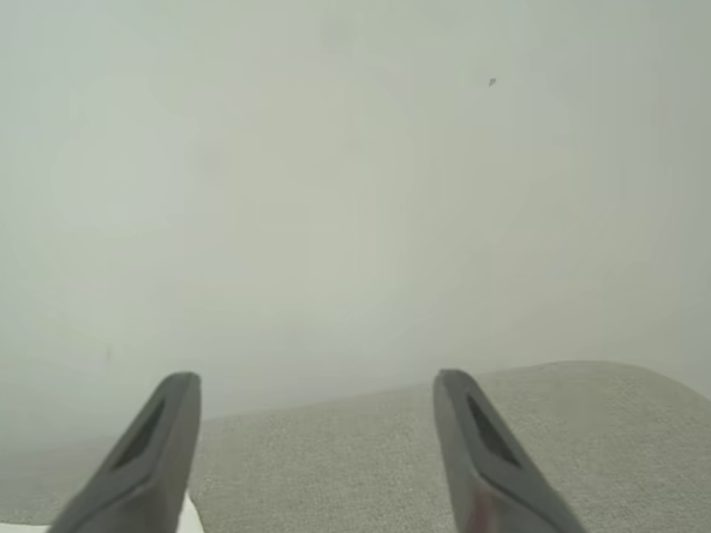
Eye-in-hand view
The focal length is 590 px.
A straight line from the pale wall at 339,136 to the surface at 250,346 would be two hundred eight millimetres long.
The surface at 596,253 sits five hundred fifty-nine millimetres from the camera.
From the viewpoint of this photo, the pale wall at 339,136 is five hundred millimetres away.
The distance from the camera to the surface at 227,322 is five hundred forty-one millimetres.
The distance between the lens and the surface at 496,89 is five hundred one millimetres.
